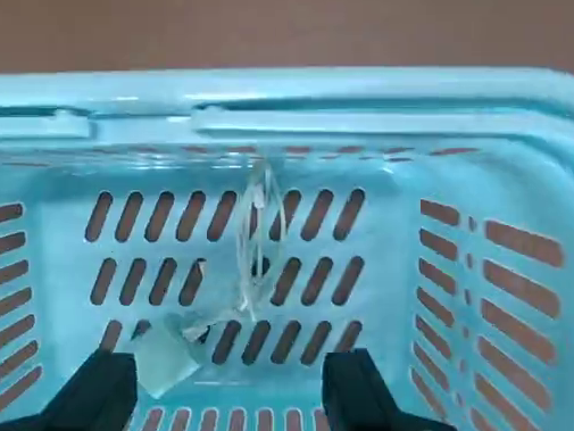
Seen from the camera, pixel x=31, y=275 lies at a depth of 288 mm.
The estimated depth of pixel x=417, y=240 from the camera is 290 mm.
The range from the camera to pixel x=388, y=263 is 307 mm.
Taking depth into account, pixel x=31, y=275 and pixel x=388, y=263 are 245 mm apart.
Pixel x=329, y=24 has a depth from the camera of 284 mm.
